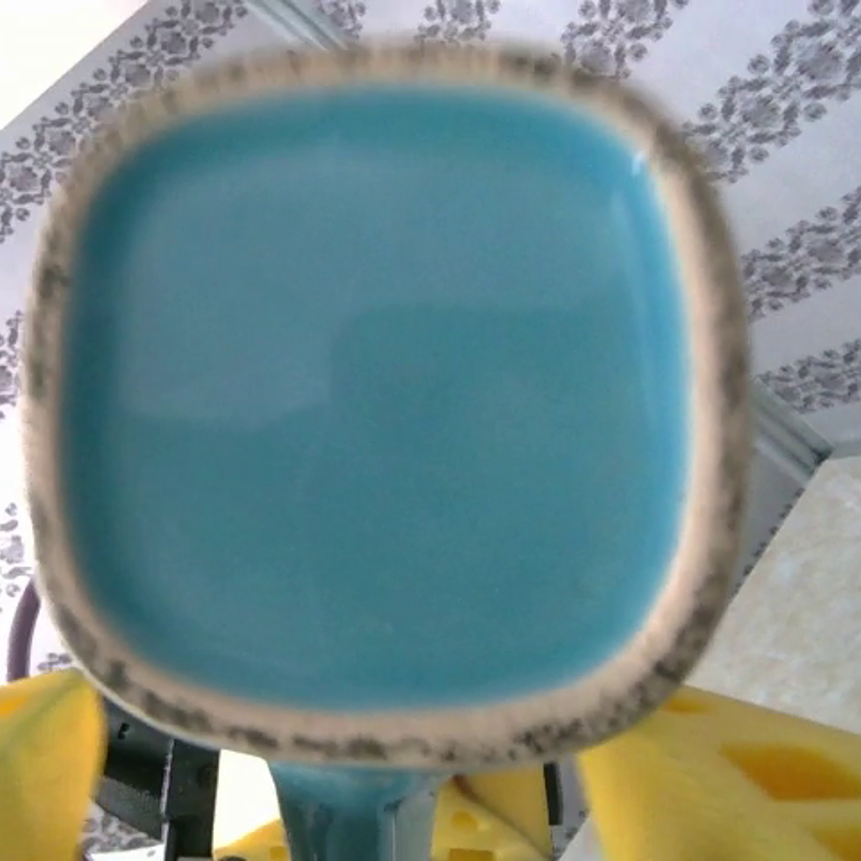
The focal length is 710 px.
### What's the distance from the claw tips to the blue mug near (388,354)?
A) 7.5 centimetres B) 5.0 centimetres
B

